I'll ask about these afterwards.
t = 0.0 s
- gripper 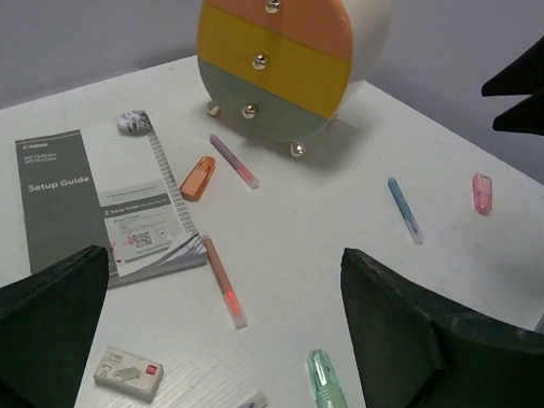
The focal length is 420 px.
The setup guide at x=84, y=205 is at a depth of 48.9 cm.
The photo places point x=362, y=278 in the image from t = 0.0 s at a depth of 12.5 cm.
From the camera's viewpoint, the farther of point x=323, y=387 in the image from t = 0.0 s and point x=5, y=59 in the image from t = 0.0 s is point x=5, y=59 in the image from t = 0.0 s.
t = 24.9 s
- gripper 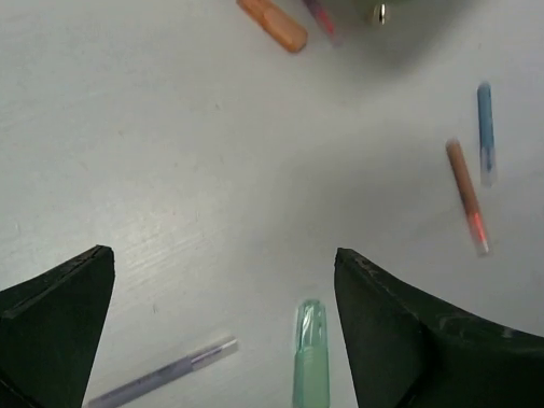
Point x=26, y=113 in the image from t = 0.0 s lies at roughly 59.7 cm from the camera.
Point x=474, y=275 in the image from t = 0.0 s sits 55.8 cm from the camera.
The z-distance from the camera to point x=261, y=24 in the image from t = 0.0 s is 53.5 cm.
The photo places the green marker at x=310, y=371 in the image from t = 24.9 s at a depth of 32.8 cm.
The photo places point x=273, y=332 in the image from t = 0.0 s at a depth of 44.2 cm.
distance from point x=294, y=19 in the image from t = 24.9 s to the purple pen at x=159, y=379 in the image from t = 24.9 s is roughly 36.7 cm
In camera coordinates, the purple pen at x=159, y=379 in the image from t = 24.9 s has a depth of 30.3 cm.
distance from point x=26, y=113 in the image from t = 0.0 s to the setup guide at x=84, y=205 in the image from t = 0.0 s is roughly 22.2 cm
